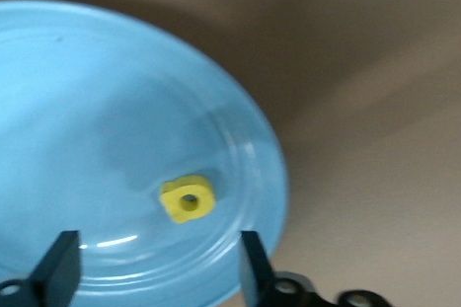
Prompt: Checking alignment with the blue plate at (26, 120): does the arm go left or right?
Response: I'd say left.

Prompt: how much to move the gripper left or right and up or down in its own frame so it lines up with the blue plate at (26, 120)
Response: You'd move 2.4 inches to the left and 2.1 inches up.

